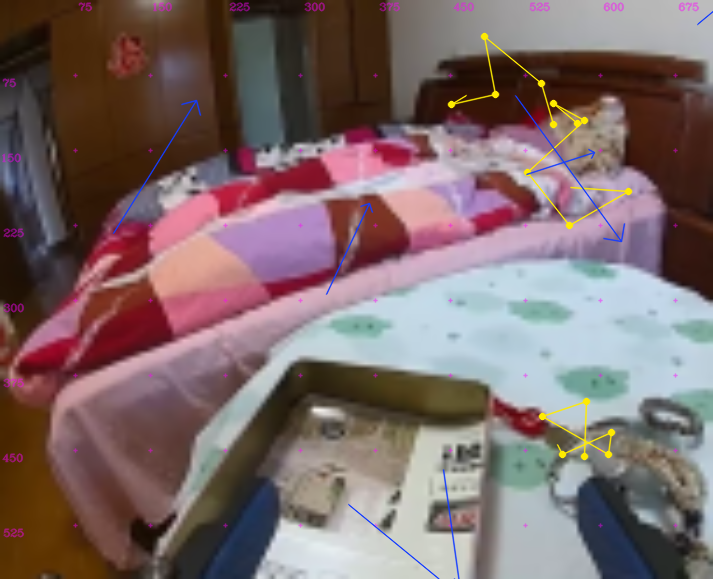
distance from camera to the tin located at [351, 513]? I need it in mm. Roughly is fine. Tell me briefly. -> 237mm or so.
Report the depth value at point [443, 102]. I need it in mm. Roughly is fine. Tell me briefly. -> 2526mm.
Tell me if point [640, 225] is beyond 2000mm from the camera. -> nope
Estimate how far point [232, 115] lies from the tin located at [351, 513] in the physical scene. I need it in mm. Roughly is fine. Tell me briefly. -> About 3016mm.
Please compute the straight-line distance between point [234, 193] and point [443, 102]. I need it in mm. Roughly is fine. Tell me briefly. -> Around 1892mm, point to point.
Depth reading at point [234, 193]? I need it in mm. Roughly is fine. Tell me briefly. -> It's 1117mm away.
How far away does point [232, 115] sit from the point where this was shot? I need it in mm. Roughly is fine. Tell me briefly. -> Close to 2771mm.
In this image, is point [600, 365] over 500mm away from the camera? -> nope
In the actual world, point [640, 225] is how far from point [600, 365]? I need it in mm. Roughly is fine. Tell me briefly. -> The distance is about 1172mm.
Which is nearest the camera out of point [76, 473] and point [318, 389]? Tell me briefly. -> It looks like point [318, 389] is nearer.
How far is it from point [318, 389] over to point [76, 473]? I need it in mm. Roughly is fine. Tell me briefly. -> I'd say 686mm.
